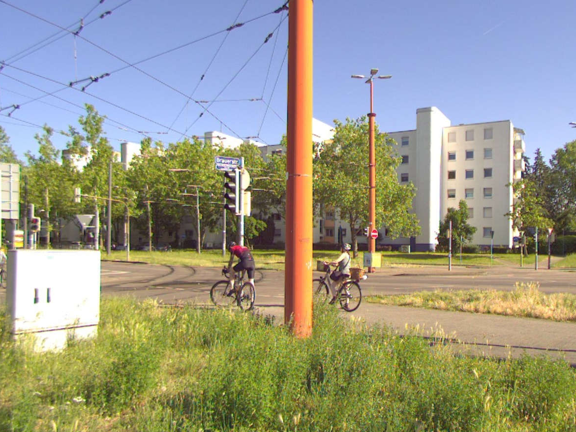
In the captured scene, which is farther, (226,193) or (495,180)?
(495,180)

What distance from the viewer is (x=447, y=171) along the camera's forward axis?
247ft

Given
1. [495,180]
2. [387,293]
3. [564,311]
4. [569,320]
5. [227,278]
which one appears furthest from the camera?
[495,180]

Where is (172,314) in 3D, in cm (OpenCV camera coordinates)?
(-191, 159, 821)

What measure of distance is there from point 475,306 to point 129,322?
7995 millimetres

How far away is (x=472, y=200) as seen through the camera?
69.8 m

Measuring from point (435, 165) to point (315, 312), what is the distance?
223ft

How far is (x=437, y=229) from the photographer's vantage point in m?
59.2

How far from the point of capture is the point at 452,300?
1204 centimetres

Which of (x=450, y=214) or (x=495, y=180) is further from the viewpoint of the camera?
(x=495, y=180)

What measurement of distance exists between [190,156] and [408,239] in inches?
1370

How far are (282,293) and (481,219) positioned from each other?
67.6 m

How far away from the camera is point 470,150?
7027 centimetres

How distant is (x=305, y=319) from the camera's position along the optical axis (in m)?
7.57

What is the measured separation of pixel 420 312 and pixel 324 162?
163ft

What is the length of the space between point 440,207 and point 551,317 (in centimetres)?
6498

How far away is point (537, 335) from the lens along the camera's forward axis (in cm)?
783

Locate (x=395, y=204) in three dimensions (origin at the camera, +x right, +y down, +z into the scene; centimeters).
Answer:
(1229, -125, 5463)

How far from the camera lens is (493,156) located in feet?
225

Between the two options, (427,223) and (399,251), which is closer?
(399,251)

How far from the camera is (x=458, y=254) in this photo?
188ft

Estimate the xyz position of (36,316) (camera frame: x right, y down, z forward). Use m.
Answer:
(-3.43, 1.33, 6.88)

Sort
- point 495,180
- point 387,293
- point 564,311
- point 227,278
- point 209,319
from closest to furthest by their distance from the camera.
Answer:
1. point 209,319
2. point 564,311
3. point 227,278
4. point 387,293
5. point 495,180
